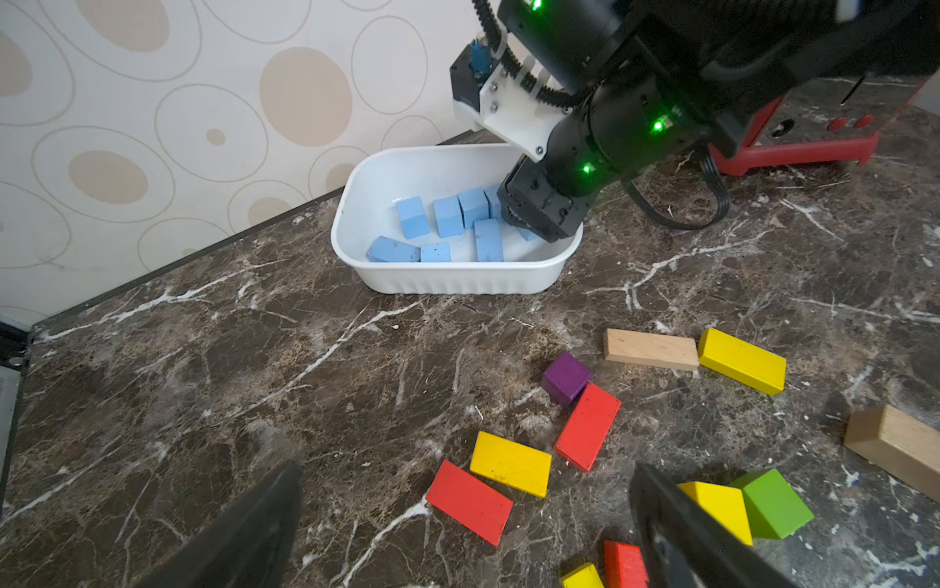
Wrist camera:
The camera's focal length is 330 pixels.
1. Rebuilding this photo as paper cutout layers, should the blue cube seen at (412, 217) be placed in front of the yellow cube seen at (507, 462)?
No
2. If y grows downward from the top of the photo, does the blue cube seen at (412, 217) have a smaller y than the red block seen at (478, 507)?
Yes
